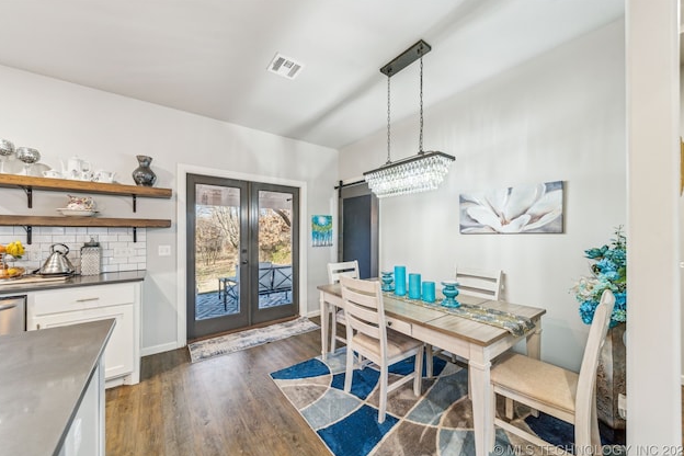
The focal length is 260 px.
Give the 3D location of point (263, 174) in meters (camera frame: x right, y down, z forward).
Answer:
(-1.12, -0.76, 3.74)

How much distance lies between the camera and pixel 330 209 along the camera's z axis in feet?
14.6

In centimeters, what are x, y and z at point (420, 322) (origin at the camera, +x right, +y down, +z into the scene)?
(51, 61, 168)

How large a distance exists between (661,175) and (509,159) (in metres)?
1.46

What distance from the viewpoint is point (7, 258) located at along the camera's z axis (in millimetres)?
2284

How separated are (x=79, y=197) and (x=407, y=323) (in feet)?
10.5

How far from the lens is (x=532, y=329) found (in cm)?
172

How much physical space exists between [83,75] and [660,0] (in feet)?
12.8

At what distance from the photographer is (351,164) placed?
14.0 ft

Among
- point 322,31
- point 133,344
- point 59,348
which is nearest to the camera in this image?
point 59,348

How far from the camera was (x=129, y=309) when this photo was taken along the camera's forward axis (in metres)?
2.31

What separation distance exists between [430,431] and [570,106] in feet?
8.57

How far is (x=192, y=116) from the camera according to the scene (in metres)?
3.21

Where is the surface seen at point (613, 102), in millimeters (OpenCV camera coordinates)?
(1928, -892, 1851)

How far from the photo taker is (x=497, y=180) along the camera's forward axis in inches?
96.2

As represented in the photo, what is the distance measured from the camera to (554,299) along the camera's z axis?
209cm

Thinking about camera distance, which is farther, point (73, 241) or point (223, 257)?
point (223, 257)

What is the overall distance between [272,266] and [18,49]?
122 inches

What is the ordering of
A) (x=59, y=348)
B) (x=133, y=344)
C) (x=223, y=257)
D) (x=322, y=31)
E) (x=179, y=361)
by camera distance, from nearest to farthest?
(x=59, y=348) → (x=322, y=31) → (x=133, y=344) → (x=179, y=361) → (x=223, y=257)

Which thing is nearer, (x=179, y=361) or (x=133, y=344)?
(x=133, y=344)

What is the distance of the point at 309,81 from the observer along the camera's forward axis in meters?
2.54

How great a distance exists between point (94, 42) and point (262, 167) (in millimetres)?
1965

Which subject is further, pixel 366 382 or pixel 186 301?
pixel 186 301
